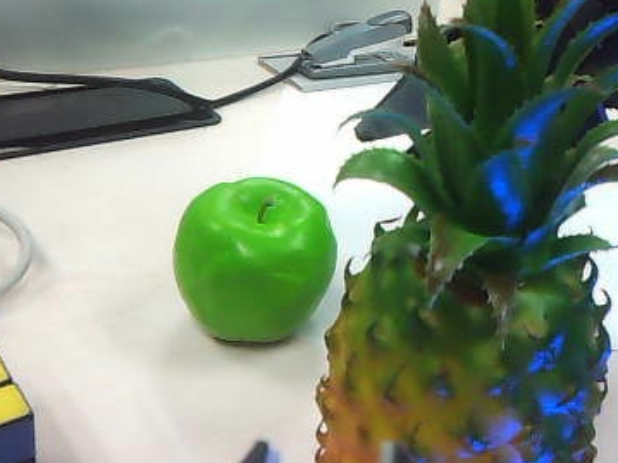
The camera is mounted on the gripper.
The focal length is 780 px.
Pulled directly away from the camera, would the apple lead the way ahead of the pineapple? Yes
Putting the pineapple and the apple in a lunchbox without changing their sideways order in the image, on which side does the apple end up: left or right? Left
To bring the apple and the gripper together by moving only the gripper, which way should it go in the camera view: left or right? Left
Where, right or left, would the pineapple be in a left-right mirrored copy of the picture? Left
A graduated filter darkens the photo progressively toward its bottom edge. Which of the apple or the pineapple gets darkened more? The pineapple
